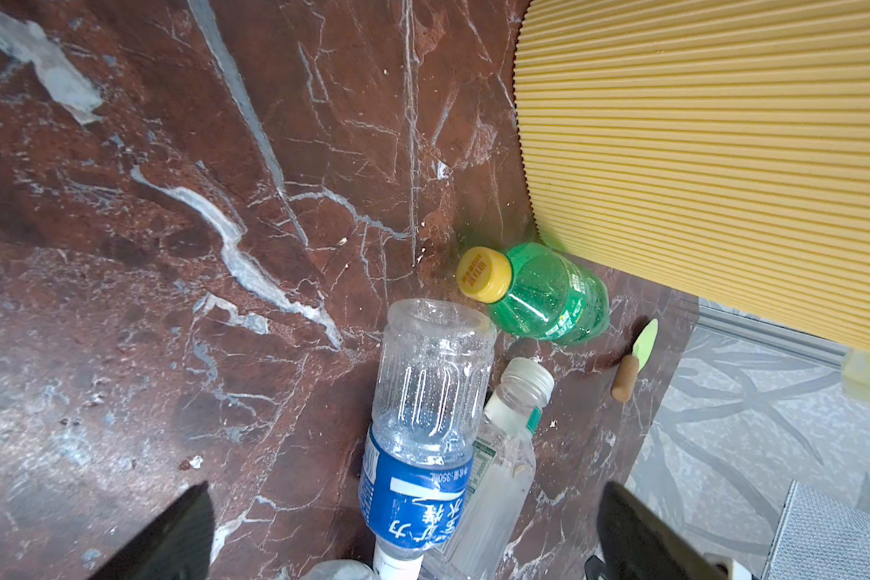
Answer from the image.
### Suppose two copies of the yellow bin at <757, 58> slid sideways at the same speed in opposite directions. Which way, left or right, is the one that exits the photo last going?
Left.

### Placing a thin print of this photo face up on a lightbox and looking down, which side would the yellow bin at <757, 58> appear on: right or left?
Right.

